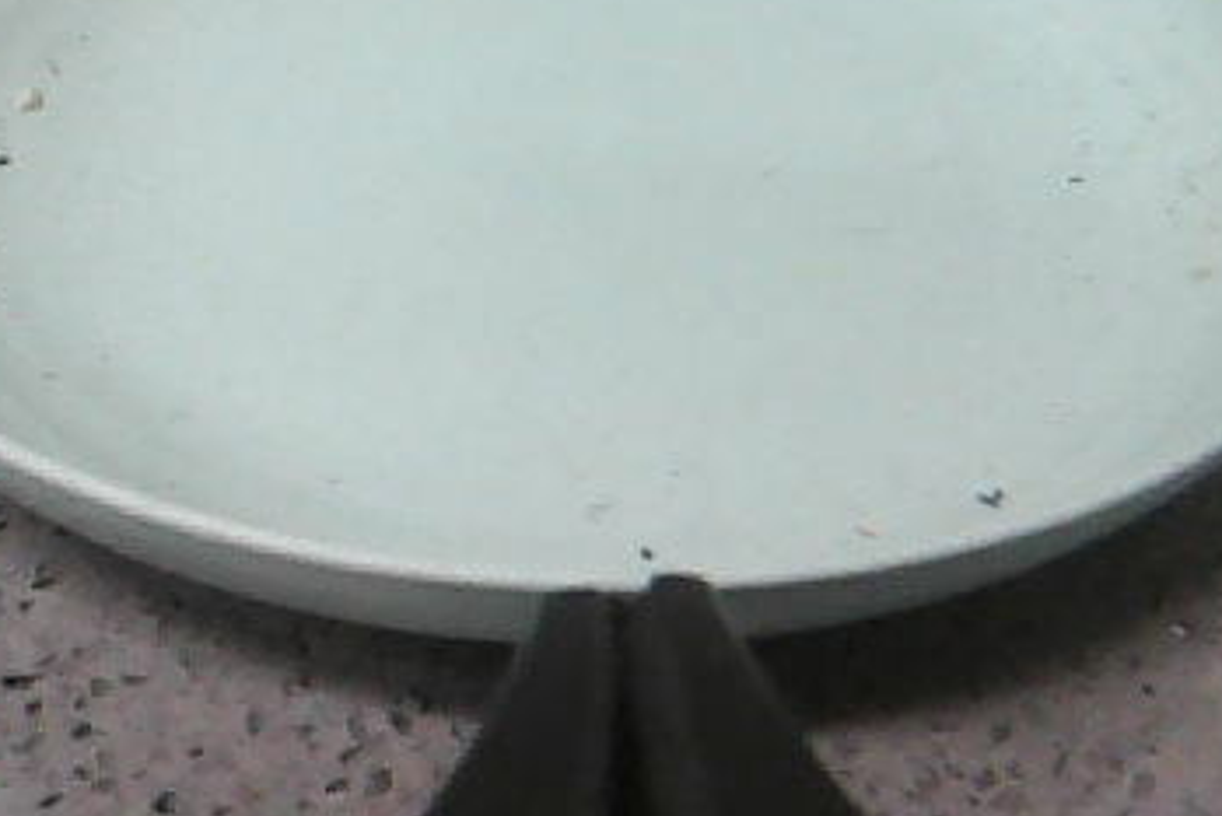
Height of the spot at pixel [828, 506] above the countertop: 0.0 cm
